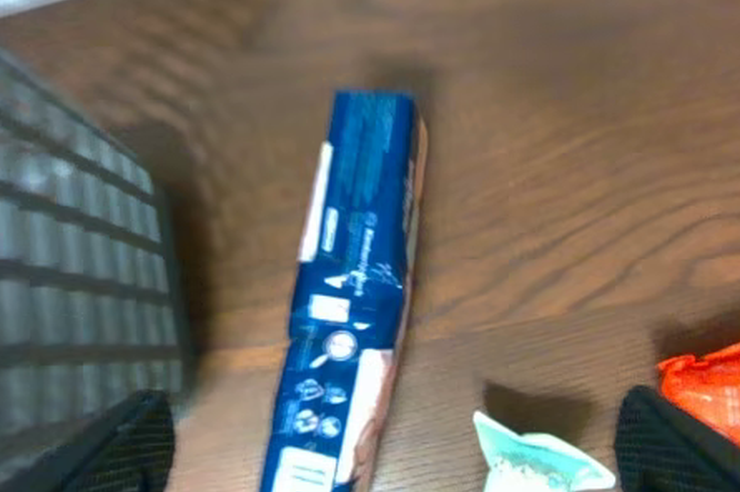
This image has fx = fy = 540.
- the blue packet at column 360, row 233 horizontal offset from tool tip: Left by 24 millimetres
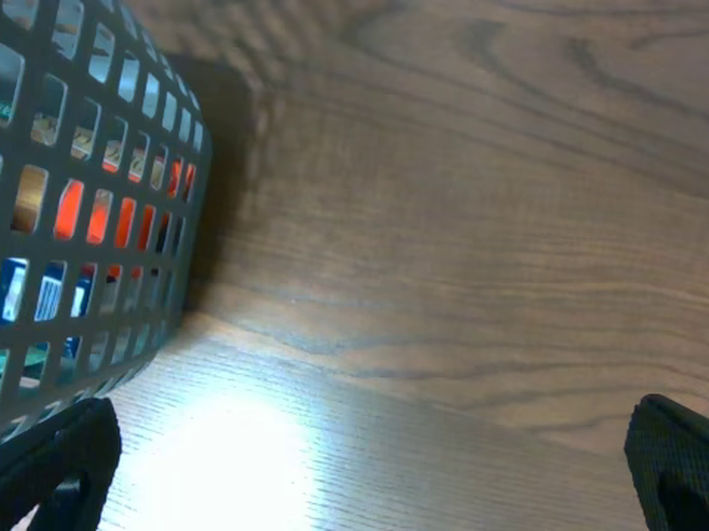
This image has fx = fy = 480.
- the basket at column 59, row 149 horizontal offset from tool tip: Left by 128 millimetres
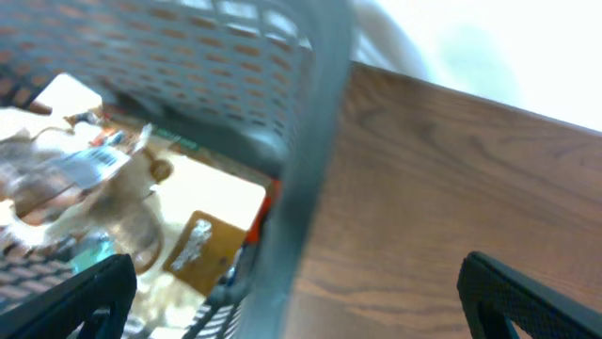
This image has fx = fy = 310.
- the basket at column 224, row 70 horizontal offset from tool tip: Left by 77 millimetres
